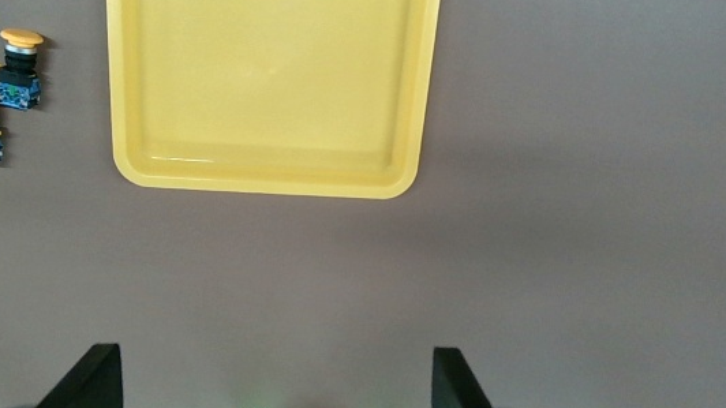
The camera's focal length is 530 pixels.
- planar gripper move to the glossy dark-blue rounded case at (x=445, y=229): no glossy dark-blue rounded case visible
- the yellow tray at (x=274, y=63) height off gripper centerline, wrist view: up by 4.9 in
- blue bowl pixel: not in this picture
